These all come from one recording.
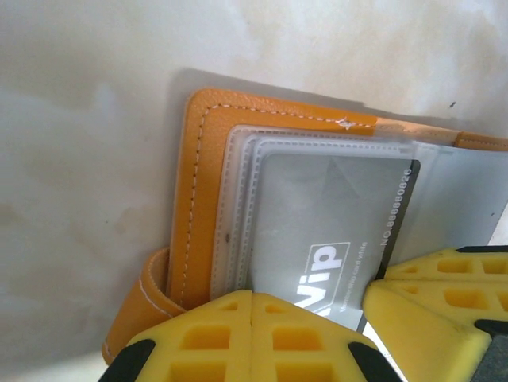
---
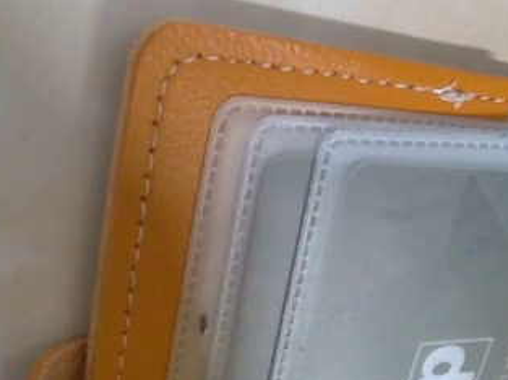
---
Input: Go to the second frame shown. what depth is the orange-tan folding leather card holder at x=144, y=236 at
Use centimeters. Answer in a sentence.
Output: The orange-tan folding leather card holder at x=144, y=236 sits 7.6 centimeters from the camera.
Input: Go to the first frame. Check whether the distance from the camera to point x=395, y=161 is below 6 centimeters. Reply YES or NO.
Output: NO
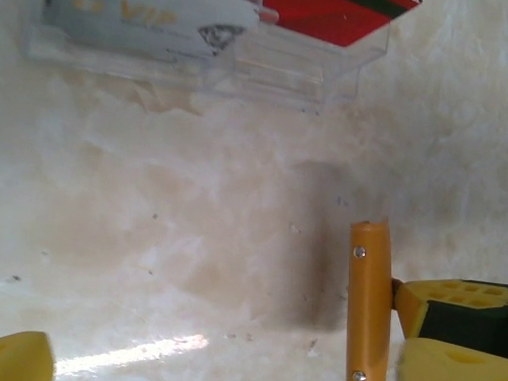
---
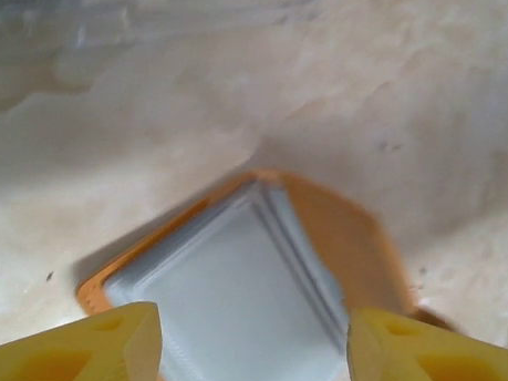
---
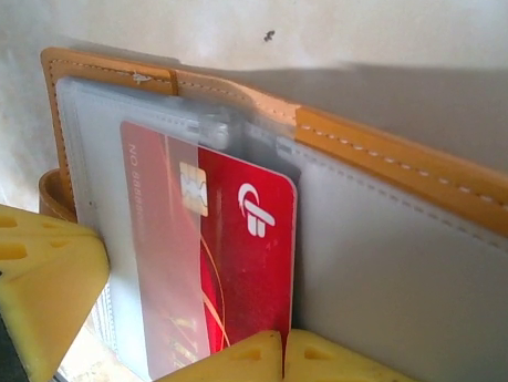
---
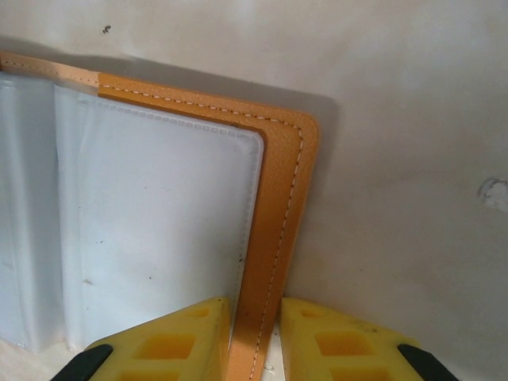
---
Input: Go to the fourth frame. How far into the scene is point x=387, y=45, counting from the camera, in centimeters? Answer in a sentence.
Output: Measured from the camera, point x=387, y=45 is 19.8 centimeters away.
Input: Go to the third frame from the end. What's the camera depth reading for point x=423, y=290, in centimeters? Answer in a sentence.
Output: The camera's distance to point x=423, y=290 comes out to 23.2 centimeters.
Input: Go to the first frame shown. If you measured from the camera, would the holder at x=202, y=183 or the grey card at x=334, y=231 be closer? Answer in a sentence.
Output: Of the holder at x=202, y=183 and the grey card at x=334, y=231, nearest the camera position is the holder.
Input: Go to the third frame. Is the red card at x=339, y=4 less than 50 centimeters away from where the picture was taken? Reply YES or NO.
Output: YES
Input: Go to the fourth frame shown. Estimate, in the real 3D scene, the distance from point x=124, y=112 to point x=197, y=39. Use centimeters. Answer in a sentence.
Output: The straight-line distance between point x=124, y=112 and point x=197, y=39 is 3.9 centimeters.
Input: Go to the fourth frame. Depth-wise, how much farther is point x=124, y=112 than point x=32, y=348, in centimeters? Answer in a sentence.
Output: Subtracting the depth of point x=32, y=348 from that of point x=124, y=112 gives 8.3 centimeters.
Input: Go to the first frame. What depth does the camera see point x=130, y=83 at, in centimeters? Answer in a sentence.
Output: From where the picture was taken, point x=130, y=83 is about 6.5 centimeters away.
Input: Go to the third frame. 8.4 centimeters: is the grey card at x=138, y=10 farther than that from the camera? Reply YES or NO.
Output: YES
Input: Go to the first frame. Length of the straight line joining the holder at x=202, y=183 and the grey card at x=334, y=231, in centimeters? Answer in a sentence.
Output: The vector from the holder at x=202, y=183 to the grey card at x=334, y=231 has a length of 4.6 centimeters.
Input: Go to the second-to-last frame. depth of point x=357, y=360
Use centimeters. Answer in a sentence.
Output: The camera sees point x=357, y=360 at a depth of 7.6 centimeters.
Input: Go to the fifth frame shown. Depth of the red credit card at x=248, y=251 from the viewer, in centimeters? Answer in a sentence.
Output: From where the picture was taken, the red credit card at x=248, y=251 is about 8.9 centimeters away.
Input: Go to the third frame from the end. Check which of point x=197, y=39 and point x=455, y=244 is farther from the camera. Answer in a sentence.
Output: Of point x=197, y=39 and point x=455, y=244, the one with the larger depth is point x=455, y=244.
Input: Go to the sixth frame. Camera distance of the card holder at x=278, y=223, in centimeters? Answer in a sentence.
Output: The distance from the camera to the card holder at x=278, y=223 is 7.8 centimeters.
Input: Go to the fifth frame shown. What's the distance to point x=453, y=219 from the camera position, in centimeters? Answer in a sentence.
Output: The camera sees point x=453, y=219 at a depth of 6.1 centimeters.
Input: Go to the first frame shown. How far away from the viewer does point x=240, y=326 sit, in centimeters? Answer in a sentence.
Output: Looking through the camera, point x=240, y=326 is about 7.0 centimeters away.
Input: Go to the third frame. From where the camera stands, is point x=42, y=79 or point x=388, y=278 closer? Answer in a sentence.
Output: From the camera's viewpoint, the closer of point x=42, y=79 and point x=388, y=278 is point x=42, y=79.
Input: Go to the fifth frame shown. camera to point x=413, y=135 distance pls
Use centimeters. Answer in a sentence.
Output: From where the picture was taken, point x=413, y=135 is about 7.3 centimeters away.
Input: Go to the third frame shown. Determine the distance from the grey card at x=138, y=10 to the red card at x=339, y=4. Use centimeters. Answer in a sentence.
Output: The vector from the grey card at x=138, y=10 to the red card at x=339, y=4 has a length of 11.0 centimeters.
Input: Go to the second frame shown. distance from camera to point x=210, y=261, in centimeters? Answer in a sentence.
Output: As far as I can tell, point x=210, y=261 is 8.1 centimeters from the camera.
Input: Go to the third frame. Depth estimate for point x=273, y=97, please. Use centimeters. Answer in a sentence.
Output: The depth of point x=273, y=97 is 27.1 centimeters.
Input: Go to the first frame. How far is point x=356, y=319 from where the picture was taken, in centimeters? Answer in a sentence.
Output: Point x=356, y=319 lies at roughly 12.1 centimeters from the camera.
